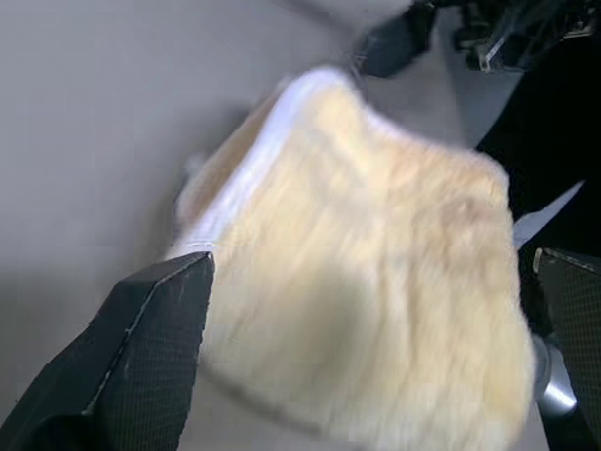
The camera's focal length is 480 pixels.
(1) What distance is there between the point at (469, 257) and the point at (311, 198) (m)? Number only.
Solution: 0.073
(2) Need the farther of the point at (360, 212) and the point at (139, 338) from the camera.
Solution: point at (360, 212)
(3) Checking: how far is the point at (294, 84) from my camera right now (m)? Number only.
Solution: 0.202
